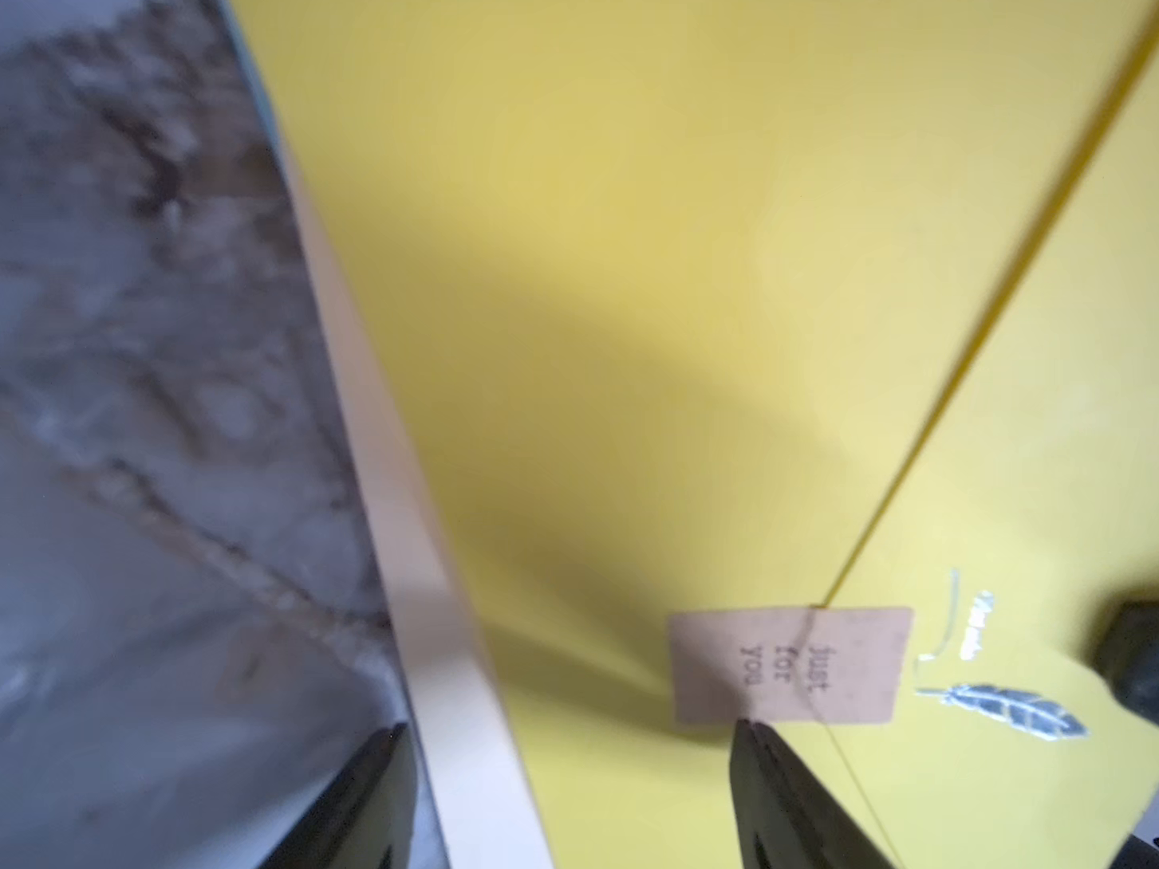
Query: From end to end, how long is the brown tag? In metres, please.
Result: 0.04 meters
